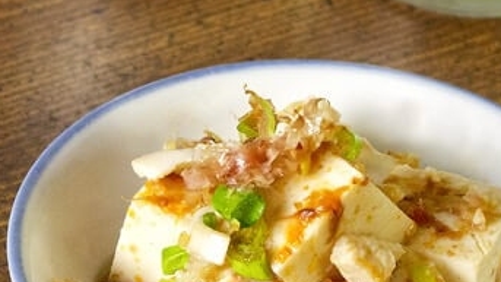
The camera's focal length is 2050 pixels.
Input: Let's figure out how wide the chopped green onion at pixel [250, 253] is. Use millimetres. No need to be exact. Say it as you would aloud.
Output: Nine millimetres.
